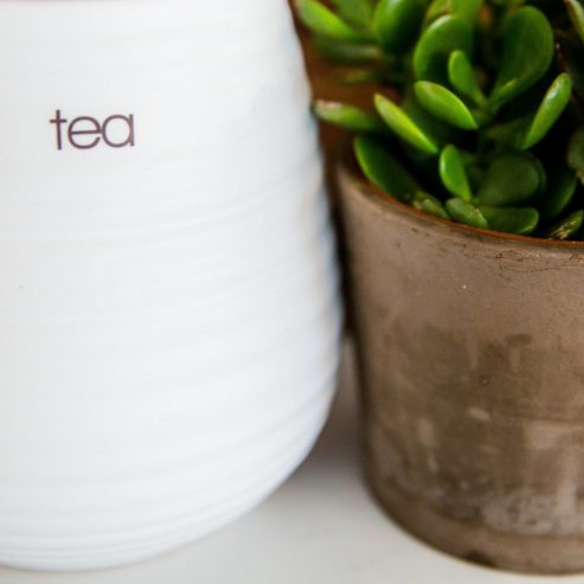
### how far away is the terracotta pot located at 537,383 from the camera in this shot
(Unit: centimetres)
43.9

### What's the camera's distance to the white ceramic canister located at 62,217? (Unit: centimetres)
40.8

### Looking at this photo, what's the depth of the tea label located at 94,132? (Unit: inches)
16.0

